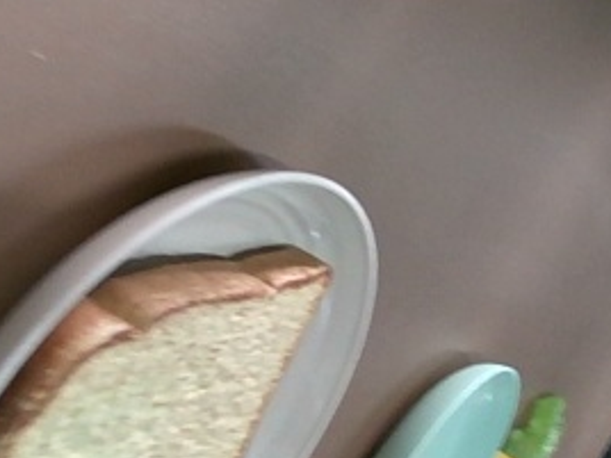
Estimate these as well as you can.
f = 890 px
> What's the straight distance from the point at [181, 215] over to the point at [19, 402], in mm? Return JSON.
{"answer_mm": 64}
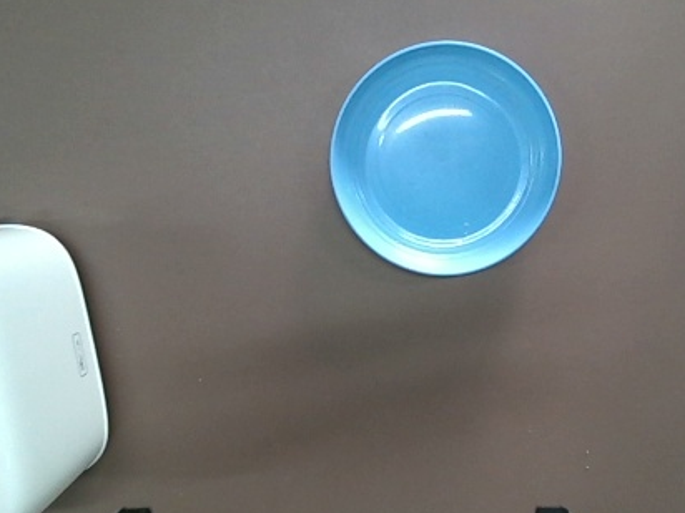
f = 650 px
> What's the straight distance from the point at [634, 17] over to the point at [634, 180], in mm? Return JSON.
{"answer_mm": 143}
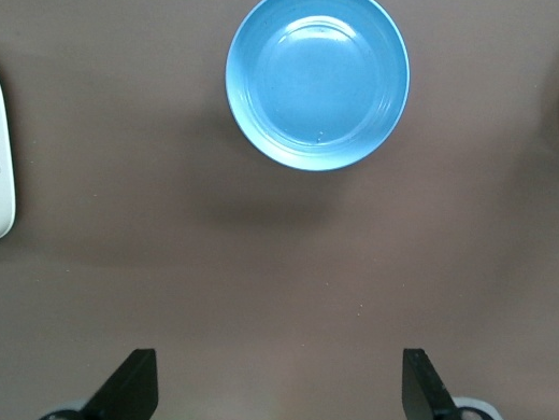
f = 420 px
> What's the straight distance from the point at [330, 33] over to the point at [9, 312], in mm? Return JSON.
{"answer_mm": 553}
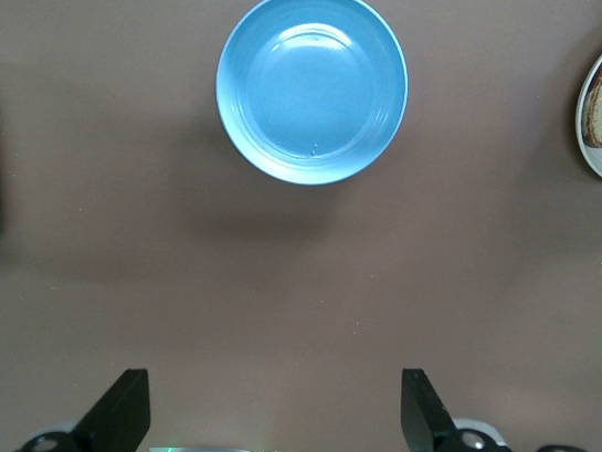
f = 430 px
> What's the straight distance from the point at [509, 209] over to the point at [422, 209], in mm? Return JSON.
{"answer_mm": 113}
